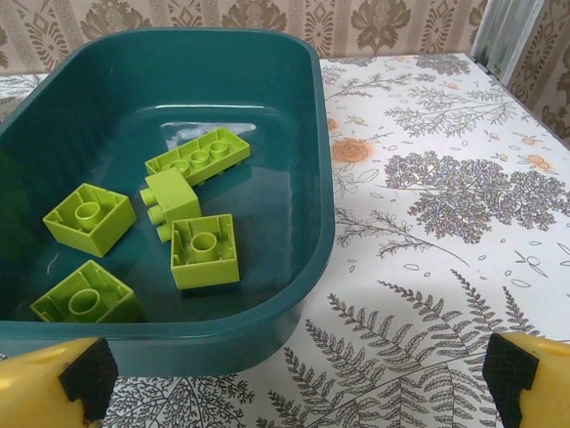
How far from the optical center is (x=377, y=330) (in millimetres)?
188

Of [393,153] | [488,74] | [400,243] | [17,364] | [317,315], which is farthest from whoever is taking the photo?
[488,74]

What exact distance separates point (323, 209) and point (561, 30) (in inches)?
15.22

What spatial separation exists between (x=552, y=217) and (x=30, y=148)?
0.312m

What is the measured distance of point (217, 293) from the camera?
198 mm

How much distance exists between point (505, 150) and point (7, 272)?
330mm

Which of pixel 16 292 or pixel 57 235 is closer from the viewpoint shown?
pixel 16 292

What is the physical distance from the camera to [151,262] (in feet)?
0.694

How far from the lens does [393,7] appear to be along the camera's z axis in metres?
0.412

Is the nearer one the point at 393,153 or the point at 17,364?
the point at 17,364

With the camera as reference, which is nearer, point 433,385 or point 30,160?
point 433,385

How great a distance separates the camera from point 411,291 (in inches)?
8.02

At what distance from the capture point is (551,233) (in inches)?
9.14

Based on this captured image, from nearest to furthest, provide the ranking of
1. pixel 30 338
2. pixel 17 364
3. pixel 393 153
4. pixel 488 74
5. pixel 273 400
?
pixel 17 364, pixel 30 338, pixel 273 400, pixel 393 153, pixel 488 74

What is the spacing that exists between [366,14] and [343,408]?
15.71 inches

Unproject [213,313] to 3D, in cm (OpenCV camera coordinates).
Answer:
(-3.5, 4.9, 19.0)

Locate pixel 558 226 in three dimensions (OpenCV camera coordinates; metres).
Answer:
(0.175, 0.008, 0.236)

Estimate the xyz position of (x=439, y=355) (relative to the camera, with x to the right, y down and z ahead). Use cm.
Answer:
(7.4, 6.7, 17.9)

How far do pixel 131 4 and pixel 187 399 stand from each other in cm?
37.4

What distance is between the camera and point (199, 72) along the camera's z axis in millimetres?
297

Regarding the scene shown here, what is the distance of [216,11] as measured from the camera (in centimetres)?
39.2

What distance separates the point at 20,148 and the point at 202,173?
9.7cm

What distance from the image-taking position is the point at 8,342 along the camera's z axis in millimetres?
121
